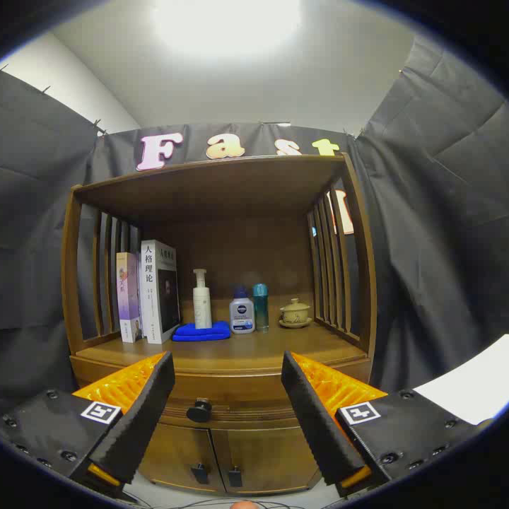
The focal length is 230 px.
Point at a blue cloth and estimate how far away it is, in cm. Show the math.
Location: (186, 333)
Edge pixels: (173, 333), (230, 329)
Apparent size = √((230 − 173)² + (333 − 329)²) = 57 px
Actual size ≈ 13.1 cm
Depth = focal length × actual size / apparent size = 230 × 13.1 / 57 = 52.9 cm
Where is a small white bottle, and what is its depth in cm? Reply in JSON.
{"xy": [240, 306], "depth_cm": 55.1}
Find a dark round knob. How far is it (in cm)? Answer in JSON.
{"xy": [199, 412], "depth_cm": 26.6}
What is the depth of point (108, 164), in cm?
118.3
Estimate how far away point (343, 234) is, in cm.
41.9
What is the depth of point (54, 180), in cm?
81.5
